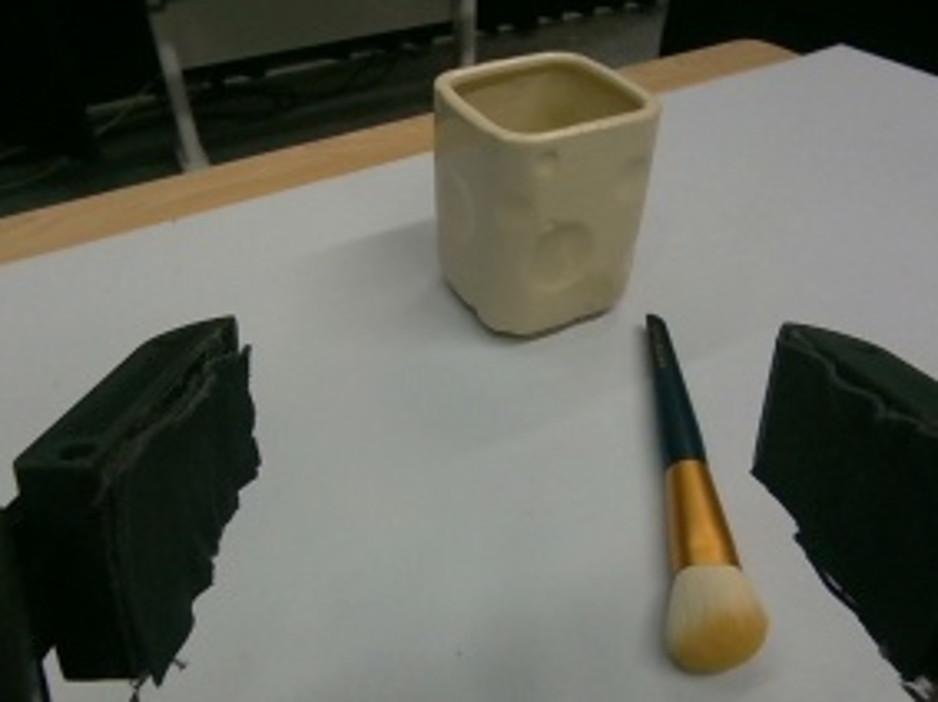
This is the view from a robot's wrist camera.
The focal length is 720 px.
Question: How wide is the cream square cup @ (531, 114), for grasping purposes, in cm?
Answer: Close to 9 centimetres.

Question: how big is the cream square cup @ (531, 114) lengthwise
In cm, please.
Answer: My estimate is 13 centimetres.

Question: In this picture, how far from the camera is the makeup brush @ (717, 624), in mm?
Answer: 221 millimetres.

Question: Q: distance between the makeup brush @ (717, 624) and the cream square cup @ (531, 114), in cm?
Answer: I'd say 24 centimetres.

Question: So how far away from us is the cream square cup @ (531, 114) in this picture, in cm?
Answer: Close to 36 centimetres.

